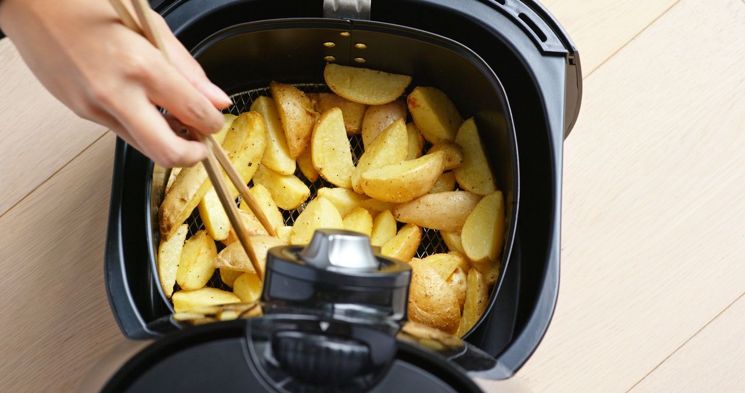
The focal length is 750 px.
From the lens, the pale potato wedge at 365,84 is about 56.5 cm away.
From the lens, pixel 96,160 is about 61.7 cm away.
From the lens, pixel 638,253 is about 63.2 cm away.
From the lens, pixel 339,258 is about 35.8 cm away.
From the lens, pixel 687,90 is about 65.2 cm away.
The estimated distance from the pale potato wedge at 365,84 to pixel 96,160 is 23.5 cm.
